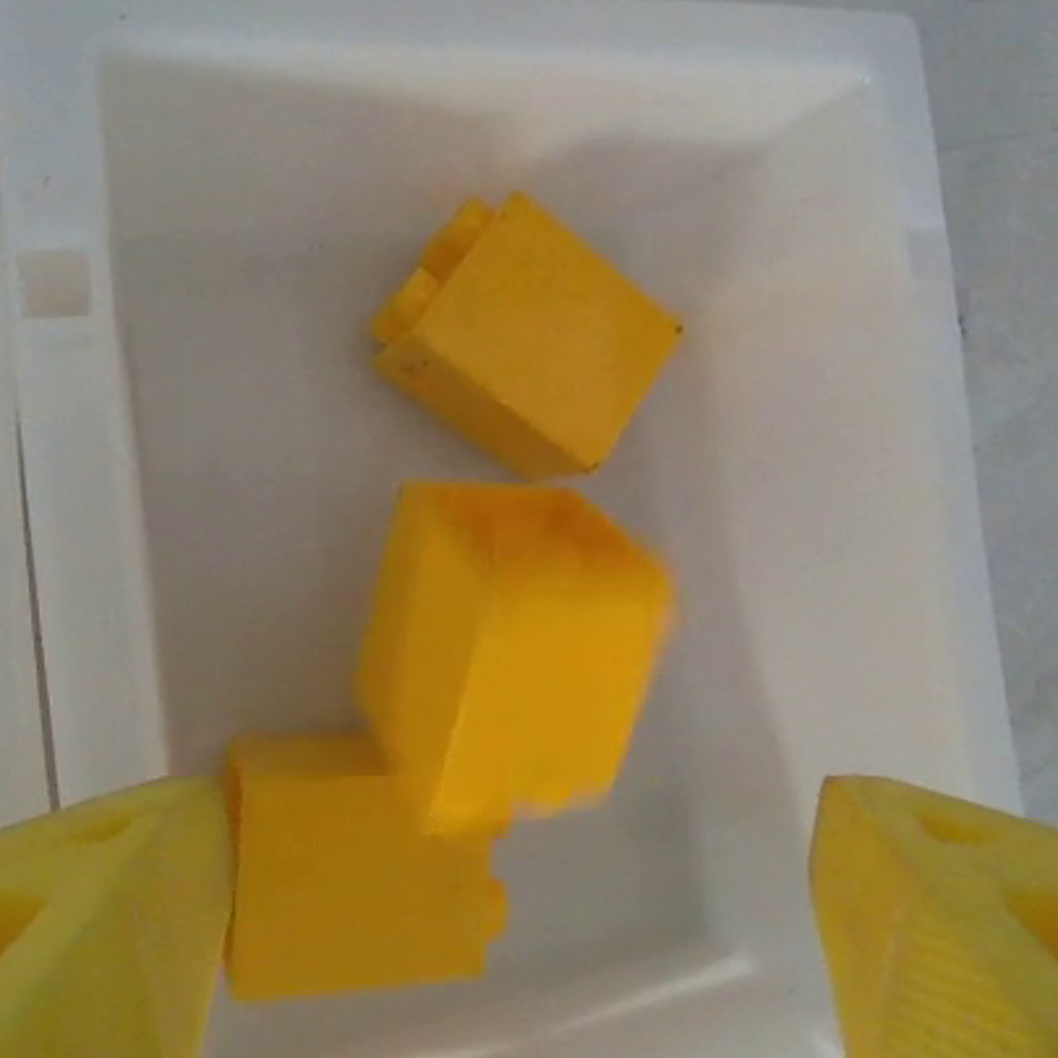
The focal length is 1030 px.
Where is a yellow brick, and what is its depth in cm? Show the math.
Position in the image: (518, 335)
Opposite edges: (420, 261), (631, 416)
Apparent size = sqrt((631 - 420)**2 + (416 - 261)**2) = 262 px
True size ~ 4.4 cm
Distance = focal length * true size / apparent size = 1030 * 4.4 / 262 = 17.3 cm
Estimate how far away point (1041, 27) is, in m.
0.26
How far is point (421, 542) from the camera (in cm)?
15.4
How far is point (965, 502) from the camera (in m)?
0.14
